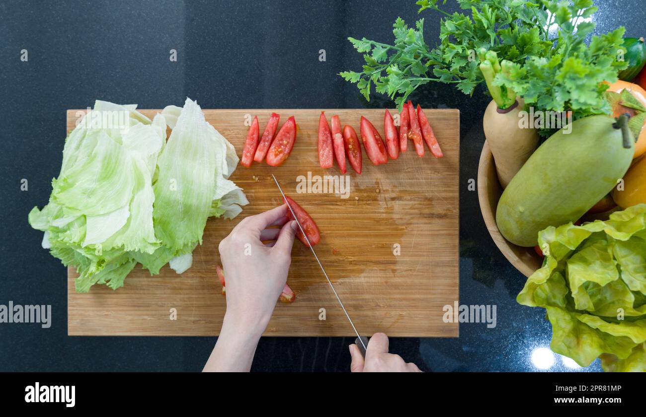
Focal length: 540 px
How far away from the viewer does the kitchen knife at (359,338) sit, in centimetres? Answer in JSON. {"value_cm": 58.4}
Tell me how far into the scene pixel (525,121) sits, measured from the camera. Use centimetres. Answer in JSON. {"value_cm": 44.8}
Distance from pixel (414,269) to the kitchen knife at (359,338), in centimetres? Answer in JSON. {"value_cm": 9.6}
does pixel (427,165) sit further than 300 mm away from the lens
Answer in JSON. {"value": true}
